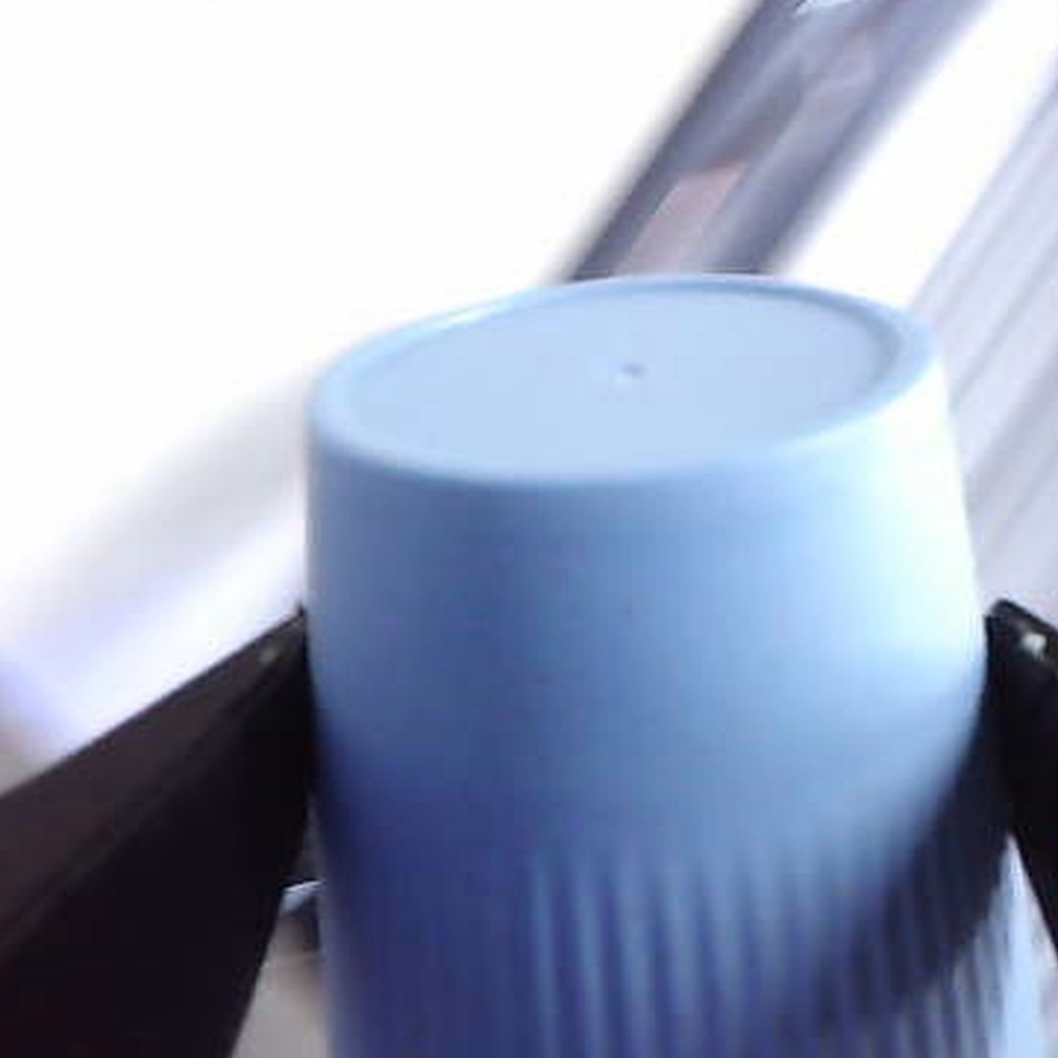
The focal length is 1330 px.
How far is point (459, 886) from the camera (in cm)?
10.2
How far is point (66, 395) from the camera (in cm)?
94.9
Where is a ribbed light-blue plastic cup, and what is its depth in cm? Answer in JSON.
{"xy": [639, 645], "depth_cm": 9.7}
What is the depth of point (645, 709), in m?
0.10
